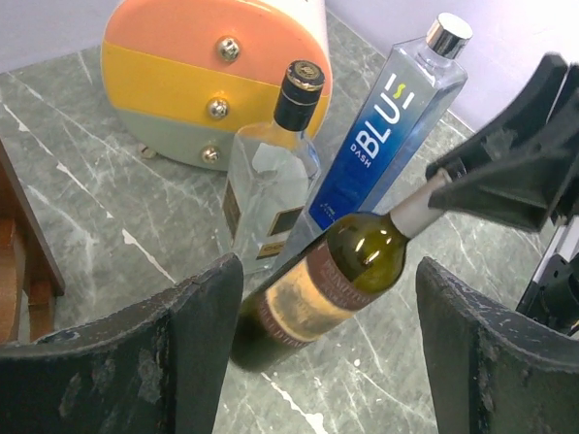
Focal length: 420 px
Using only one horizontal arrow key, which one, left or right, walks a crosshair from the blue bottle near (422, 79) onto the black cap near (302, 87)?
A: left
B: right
A
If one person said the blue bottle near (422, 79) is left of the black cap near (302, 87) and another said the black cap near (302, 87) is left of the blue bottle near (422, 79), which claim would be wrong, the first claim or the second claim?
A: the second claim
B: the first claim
B
